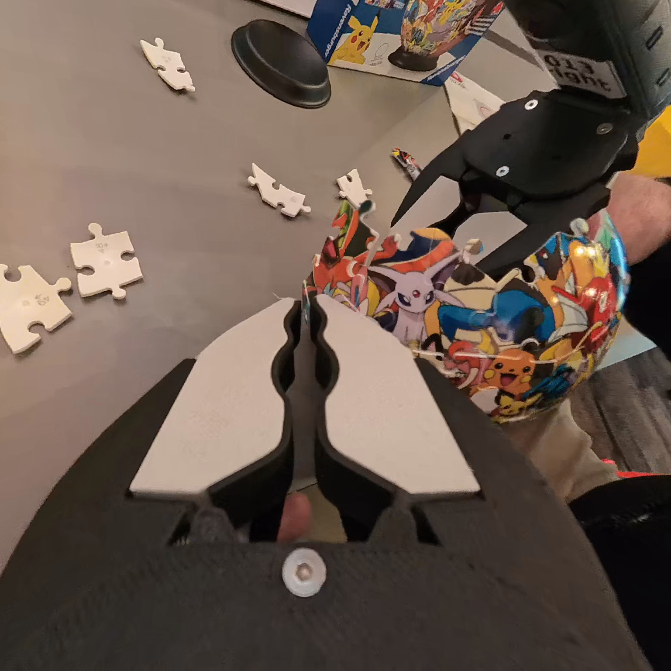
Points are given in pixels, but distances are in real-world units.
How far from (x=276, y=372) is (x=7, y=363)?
0.384 ft

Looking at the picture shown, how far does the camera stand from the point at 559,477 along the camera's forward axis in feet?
0.954

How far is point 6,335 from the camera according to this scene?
0.414 feet

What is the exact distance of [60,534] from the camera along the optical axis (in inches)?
2.12

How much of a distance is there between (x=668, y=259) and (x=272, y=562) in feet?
0.934

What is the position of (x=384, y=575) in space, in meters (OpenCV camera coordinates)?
(0.006, 0.033, 0.050)

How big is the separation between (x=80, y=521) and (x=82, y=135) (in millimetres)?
206

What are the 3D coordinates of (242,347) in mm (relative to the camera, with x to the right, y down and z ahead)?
(-27, 3, 97)

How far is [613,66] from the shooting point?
14.4 centimetres

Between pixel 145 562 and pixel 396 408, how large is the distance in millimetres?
55

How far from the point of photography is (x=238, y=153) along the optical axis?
22.9cm

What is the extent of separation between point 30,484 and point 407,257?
15.5cm

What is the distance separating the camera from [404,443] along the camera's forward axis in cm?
7.3

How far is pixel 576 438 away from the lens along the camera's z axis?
0.342m

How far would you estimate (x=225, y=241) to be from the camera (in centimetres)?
19.8

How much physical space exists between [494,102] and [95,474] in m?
0.636

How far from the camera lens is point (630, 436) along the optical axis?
1.784 metres

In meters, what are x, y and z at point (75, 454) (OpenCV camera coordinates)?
(-0.100, 0.045, 0.127)
